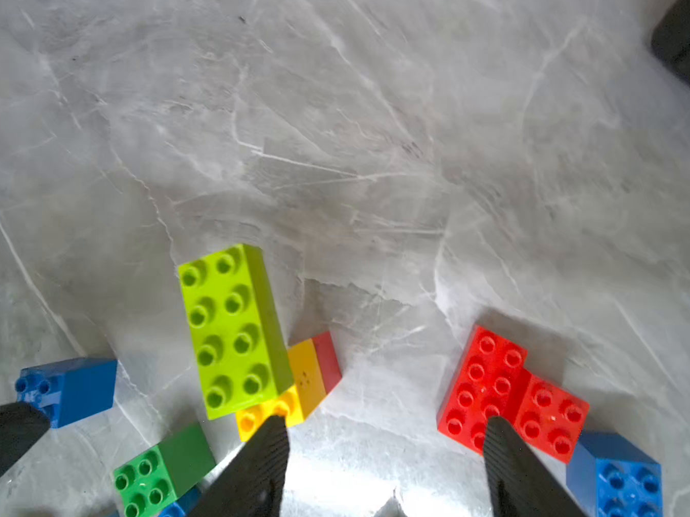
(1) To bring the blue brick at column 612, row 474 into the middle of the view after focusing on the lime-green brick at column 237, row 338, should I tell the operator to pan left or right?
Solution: right
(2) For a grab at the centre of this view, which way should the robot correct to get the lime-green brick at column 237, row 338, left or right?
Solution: left
